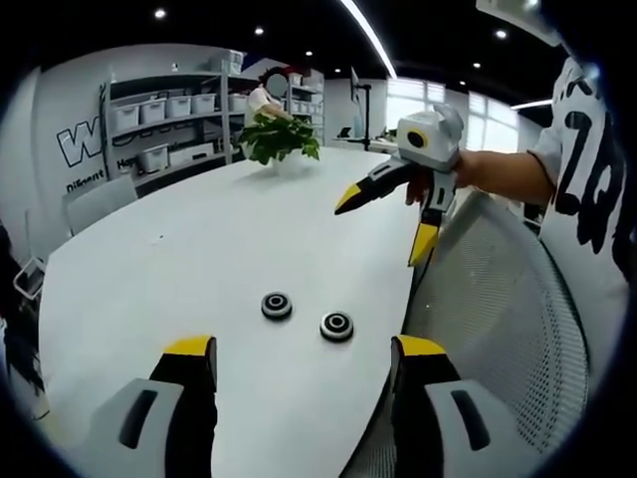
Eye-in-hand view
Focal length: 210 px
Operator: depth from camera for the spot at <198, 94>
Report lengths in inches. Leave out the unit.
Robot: 79.5
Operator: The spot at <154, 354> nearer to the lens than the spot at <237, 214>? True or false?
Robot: true
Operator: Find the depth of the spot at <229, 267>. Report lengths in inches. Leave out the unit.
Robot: 14.8
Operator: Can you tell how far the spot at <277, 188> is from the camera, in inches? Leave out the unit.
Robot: 30.3
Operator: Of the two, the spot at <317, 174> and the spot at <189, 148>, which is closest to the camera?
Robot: spot at <317, 174>
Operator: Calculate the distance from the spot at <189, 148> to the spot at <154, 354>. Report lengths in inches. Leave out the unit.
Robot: 101.9
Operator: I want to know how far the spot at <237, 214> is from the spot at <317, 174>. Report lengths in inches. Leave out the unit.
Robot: 19.4
